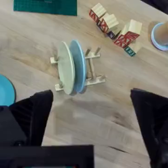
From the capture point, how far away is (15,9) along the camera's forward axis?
0.434 m

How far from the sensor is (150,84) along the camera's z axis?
1.531ft

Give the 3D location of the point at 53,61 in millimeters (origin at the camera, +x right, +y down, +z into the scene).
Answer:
(-74, -54, 415)

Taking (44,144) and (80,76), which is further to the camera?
(44,144)

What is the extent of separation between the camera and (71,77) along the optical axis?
326 millimetres

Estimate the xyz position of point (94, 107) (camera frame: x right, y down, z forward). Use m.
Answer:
(0.026, 0.059, 0.434)

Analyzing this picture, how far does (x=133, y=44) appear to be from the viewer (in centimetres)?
44.1

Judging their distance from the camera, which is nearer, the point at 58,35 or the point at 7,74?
the point at 7,74

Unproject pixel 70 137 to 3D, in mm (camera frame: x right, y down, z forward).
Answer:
(-33, 128, 415)

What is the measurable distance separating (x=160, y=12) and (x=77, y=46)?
32.8 cm

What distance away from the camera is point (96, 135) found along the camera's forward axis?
0.425 meters

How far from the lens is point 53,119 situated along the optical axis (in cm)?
41.4

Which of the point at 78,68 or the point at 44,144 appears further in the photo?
the point at 44,144

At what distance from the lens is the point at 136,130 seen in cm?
44.3

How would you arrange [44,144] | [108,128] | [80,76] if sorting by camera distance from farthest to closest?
[108,128]
[44,144]
[80,76]

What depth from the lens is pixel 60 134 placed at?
1.353 feet

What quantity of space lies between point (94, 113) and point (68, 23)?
245 millimetres

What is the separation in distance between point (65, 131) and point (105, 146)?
0.108m

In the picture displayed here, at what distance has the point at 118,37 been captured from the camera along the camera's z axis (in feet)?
1.409

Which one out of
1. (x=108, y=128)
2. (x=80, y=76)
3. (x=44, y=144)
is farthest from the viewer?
(x=108, y=128)

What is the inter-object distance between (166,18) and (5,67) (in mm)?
474

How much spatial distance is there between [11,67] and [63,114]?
169 mm

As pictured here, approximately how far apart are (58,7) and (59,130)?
317mm
